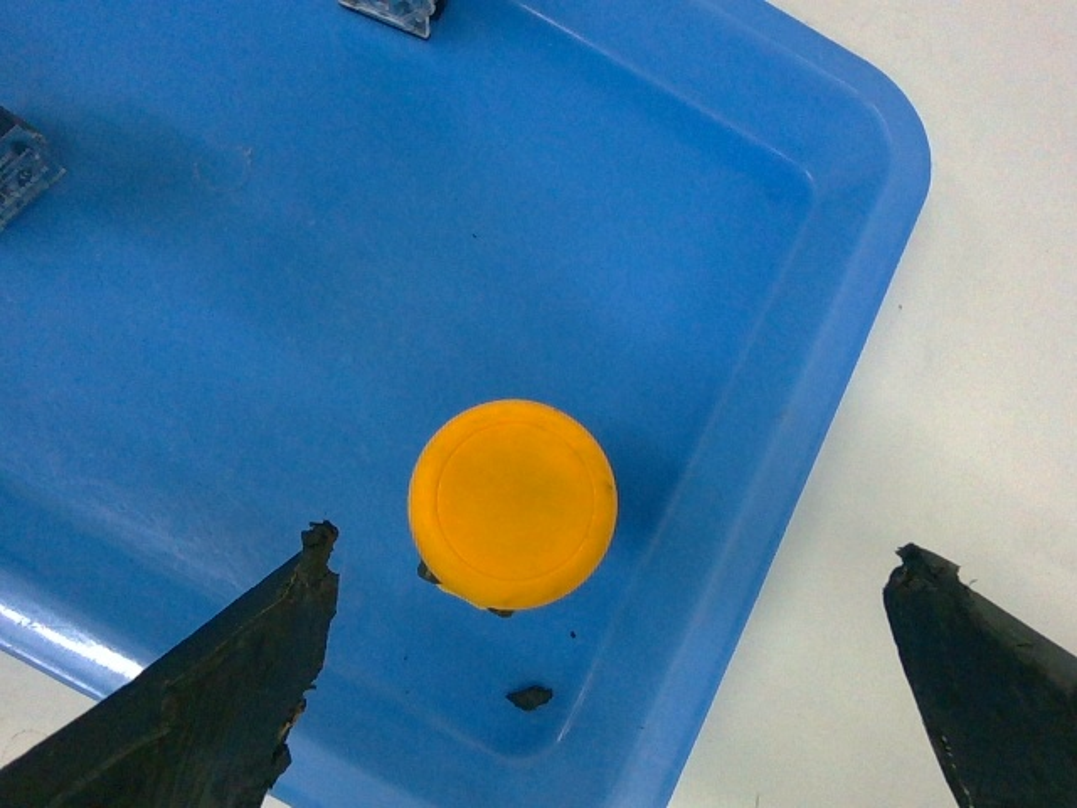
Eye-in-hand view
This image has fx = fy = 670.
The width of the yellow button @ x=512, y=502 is 3.7 centimeters.
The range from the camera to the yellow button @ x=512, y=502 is 12.0 centimeters.
